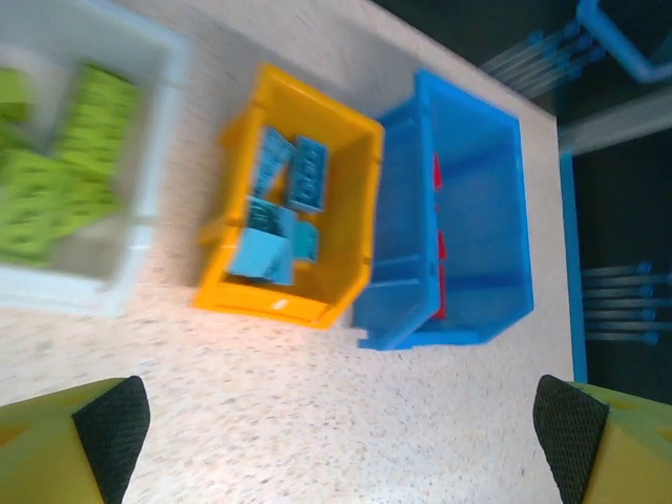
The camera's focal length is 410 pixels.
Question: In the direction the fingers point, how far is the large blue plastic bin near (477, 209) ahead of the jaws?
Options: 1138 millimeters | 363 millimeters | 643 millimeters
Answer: 363 millimeters

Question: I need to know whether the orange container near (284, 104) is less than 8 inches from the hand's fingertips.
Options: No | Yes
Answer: No

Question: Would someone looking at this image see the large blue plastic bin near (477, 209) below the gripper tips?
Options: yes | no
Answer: no

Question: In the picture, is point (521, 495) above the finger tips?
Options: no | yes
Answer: no

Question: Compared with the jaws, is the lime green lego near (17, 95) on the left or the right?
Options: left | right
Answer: left

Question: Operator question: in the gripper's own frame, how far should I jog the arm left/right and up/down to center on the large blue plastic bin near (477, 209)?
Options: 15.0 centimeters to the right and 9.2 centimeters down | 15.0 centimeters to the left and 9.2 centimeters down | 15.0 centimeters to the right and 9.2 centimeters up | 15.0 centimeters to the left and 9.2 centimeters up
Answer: 15.0 centimeters to the right and 9.2 centimeters down

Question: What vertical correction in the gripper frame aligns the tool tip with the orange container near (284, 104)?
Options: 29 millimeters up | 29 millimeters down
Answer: 29 millimeters up

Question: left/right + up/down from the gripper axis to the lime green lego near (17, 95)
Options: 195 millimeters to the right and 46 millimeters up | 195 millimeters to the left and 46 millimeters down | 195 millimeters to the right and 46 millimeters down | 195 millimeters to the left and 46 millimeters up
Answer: 195 millimeters to the left and 46 millimeters up

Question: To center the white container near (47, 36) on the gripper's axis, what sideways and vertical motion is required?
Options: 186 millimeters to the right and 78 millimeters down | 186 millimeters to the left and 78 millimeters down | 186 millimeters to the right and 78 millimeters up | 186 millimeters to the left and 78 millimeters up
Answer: 186 millimeters to the left and 78 millimeters up

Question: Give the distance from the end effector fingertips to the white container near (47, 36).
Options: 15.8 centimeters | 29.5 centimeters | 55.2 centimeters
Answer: 29.5 centimeters

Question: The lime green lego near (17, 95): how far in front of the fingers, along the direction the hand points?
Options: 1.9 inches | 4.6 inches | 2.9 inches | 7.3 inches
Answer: 7.3 inches

